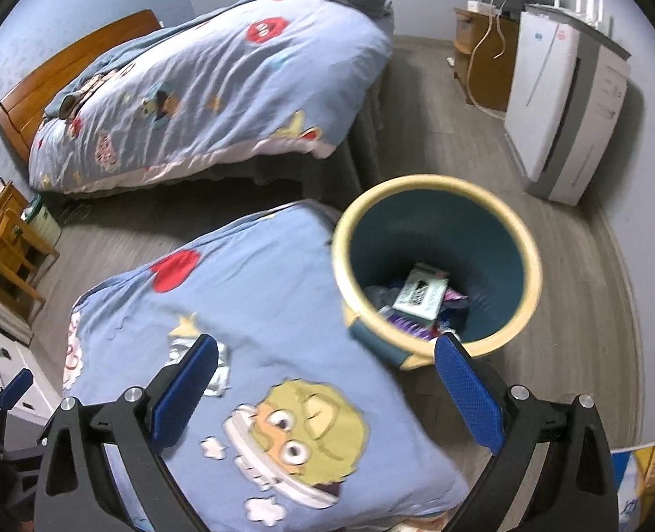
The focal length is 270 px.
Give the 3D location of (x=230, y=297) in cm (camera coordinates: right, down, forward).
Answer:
(-12.6, 4.1, 33.3)

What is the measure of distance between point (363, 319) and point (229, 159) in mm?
374

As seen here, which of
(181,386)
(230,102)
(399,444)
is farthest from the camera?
(230,102)

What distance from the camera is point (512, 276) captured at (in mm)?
302

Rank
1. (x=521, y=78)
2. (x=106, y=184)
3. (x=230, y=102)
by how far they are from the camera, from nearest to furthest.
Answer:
(x=230, y=102), (x=521, y=78), (x=106, y=184)

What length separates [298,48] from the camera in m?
0.292

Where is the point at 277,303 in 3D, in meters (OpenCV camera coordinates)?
(-0.060, 0.044, 0.319)

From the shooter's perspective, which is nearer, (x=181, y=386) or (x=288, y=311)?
(x=181, y=386)

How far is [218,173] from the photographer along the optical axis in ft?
1.954

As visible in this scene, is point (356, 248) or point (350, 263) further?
point (356, 248)

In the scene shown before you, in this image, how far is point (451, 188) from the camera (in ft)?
1.158

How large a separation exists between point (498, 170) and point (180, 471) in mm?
1081

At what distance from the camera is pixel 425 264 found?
19.47 inches

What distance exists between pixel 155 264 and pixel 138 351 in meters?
0.141

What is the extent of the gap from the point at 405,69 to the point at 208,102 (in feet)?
5.043

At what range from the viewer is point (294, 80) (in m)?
0.300

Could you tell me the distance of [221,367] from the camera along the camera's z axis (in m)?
0.284

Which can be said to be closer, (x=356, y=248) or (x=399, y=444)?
(x=399, y=444)

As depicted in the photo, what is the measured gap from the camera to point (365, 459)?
211 millimetres

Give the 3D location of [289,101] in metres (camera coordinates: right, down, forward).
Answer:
(-0.050, -0.220, 0.311)

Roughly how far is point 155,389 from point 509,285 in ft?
1.272

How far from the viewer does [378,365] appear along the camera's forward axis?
26.3 centimetres

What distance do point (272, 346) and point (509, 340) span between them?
25.6 centimetres
